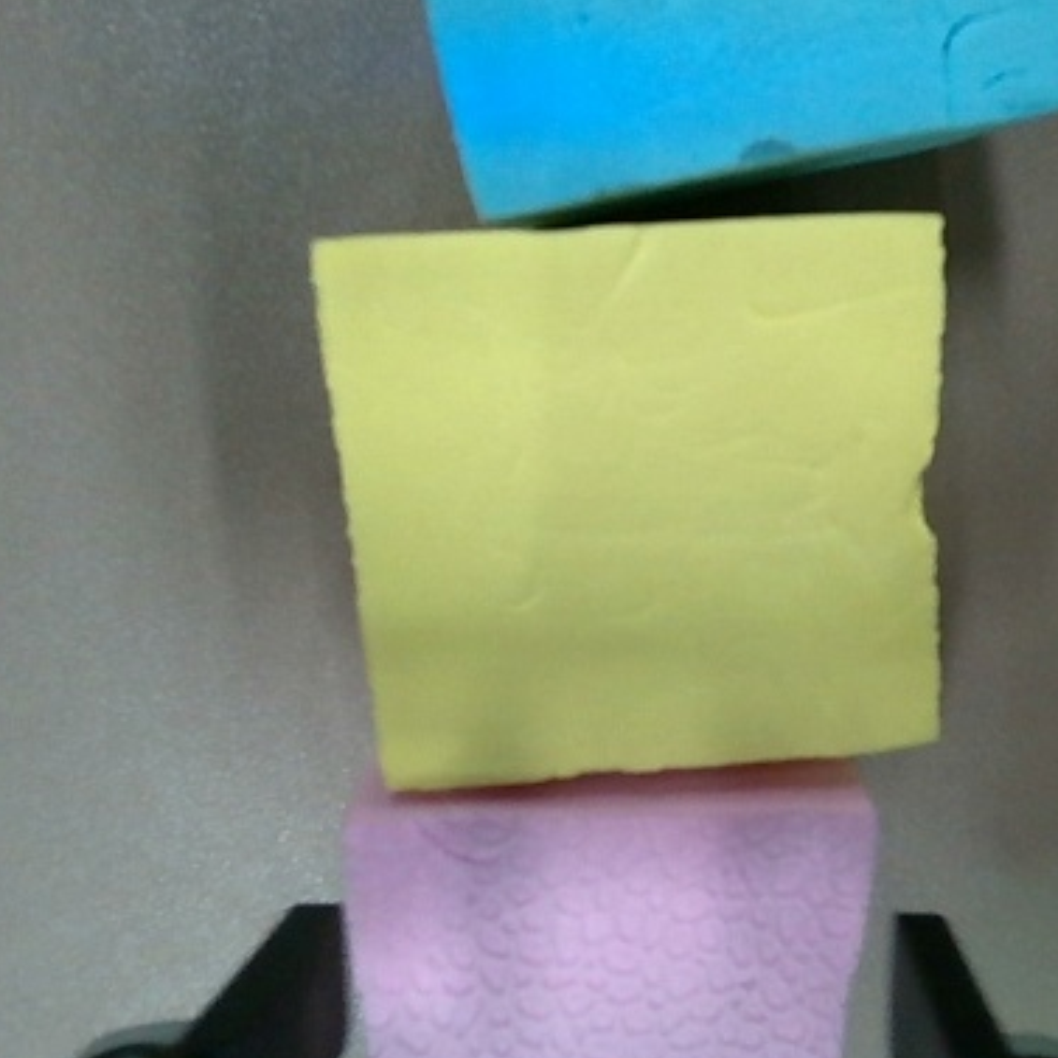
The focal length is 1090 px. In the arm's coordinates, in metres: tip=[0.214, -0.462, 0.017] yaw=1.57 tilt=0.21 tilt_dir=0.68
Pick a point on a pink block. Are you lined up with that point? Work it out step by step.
Pink block: at (599, 1014)
Spot straight below the gripper: (620, 984)
Gap right in the picture ~ -0.005 m
Gap up in the picture ~ 0.020 m (measured parallel to the ground, though from here the point appears below the landing spot)
Picture right, in the arm's axes = (cos(yaw), sin(yaw)) = (cos(1.57), sin(1.57)) = (0.001, 1.000)
Picture up, in the arm's axes = (-sin(yaw), cos(yaw)) = (-1.000, 0.001)
Move = gap right * picture right + gap up * picture up = -0.005 * (0.001, 1.000) + 0.020 * (-1.000, 0.001) = (-0.020, -0.005) m
Goal = tip + move = (0.214, -0.462) + (-0.020, -0.005) = (0.194, -0.467) m
Length of the move = sqrt((-0.020)**2 + (-0.005)**2) = 0.021 m
Lined up (within 0.02 m)? 0.021 >= 0.02, so no
